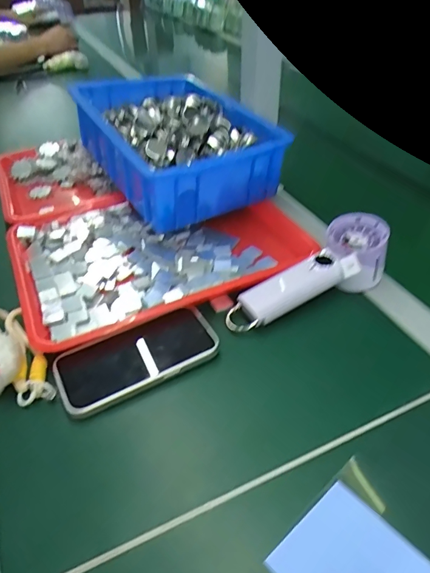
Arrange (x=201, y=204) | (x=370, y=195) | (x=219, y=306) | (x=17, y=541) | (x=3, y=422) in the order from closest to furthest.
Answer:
(x=17, y=541) < (x=3, y=422) < (x=219, y=306) < (x=201, y=204) < (x=370, y=195)

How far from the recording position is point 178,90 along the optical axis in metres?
0.70

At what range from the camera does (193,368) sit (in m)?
0.40

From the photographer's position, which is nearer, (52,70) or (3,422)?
(3,422)

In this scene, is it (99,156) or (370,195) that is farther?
(370,195)

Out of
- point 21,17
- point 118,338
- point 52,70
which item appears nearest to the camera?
point 118,338

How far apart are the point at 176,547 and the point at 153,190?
35.1 centimetres

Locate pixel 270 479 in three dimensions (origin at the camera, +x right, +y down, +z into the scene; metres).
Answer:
(0.043, 0.148, 0.330)

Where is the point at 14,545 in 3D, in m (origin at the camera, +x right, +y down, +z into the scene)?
(-0.139, 0.179, 0.296)

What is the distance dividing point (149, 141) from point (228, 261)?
229 millimetres

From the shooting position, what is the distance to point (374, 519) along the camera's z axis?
31.1 cm

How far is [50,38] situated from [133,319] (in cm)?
119.8

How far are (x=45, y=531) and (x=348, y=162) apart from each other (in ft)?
2.18

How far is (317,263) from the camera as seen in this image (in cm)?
45.5

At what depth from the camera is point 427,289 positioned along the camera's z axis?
785mm

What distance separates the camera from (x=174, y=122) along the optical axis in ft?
2.04

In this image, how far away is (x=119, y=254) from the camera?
528mm

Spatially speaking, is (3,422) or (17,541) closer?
(17,541)

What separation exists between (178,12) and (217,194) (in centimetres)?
163.2

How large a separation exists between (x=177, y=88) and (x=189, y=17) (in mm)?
1320

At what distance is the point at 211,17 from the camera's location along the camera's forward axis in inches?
62.76

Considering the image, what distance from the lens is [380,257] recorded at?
1.475ft

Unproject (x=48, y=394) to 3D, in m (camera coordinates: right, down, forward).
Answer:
(-0.151, 0.098, 0.389)
